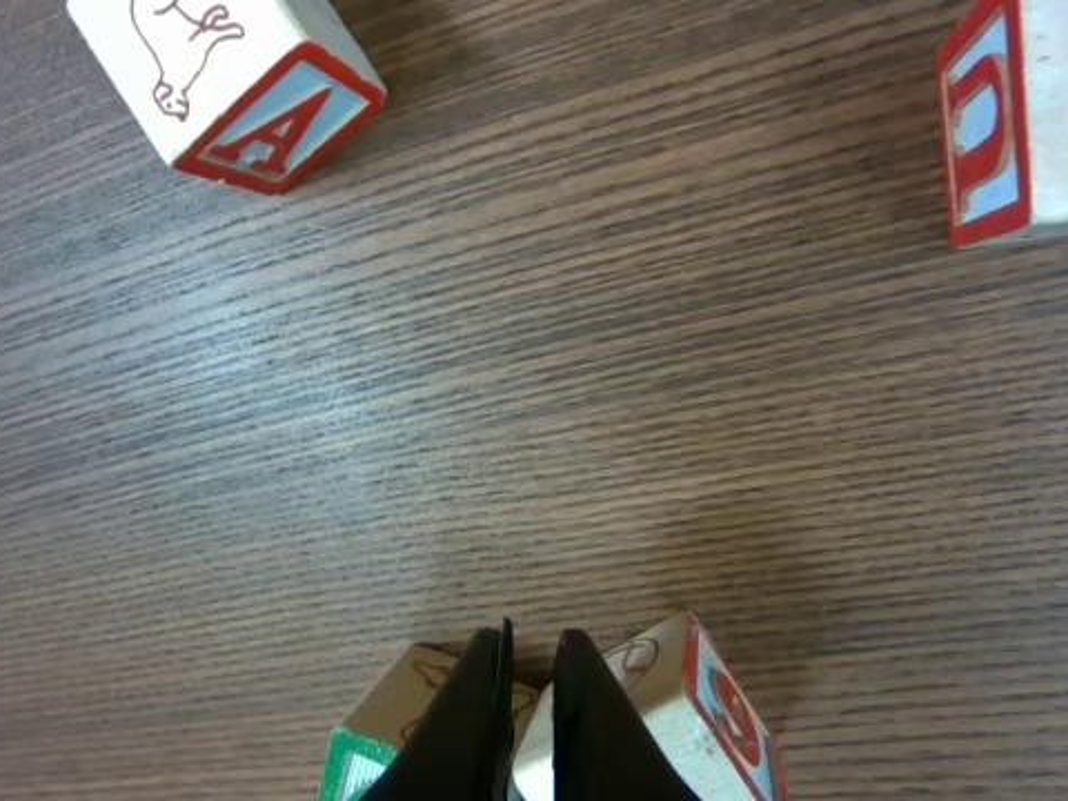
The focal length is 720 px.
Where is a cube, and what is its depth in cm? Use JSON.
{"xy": [243, 76], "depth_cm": 10.3}
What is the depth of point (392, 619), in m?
0.14
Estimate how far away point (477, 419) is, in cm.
13.3
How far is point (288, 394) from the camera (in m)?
0.14
